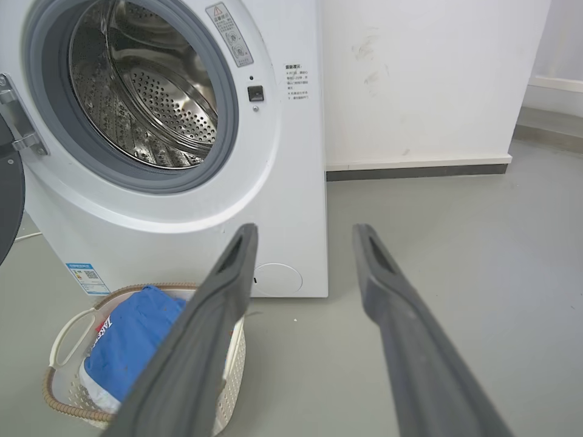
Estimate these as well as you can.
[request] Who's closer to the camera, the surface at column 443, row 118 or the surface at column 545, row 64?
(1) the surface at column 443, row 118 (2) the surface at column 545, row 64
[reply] 1
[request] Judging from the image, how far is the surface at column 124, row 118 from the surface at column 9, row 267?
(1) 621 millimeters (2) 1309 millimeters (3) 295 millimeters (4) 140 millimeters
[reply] 1
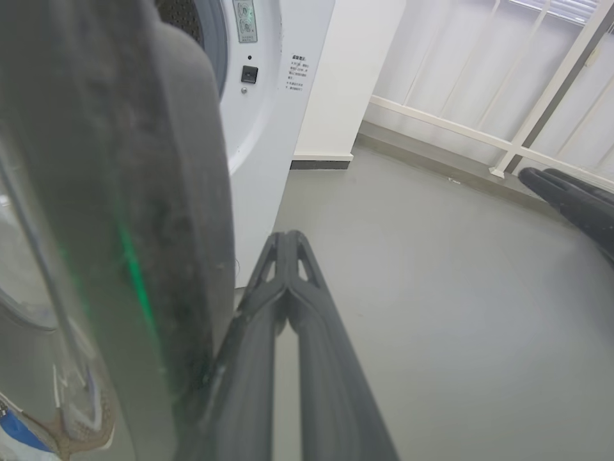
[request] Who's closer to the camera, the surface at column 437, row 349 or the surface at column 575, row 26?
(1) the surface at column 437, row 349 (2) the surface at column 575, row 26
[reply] 1
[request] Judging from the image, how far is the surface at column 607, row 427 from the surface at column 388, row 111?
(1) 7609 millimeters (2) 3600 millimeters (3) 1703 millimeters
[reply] 3
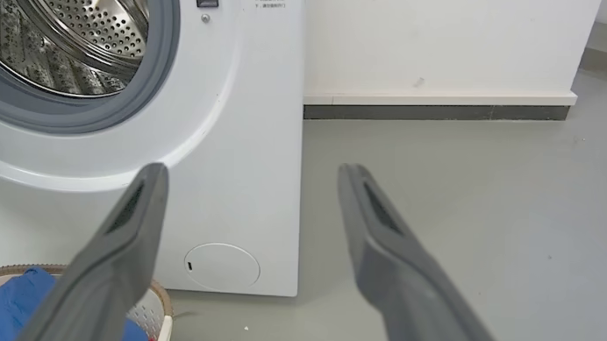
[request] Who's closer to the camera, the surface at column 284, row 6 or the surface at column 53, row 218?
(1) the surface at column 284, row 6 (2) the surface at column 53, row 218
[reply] 1
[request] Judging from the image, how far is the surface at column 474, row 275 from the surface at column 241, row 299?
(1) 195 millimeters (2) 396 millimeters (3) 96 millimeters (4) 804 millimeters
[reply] 2
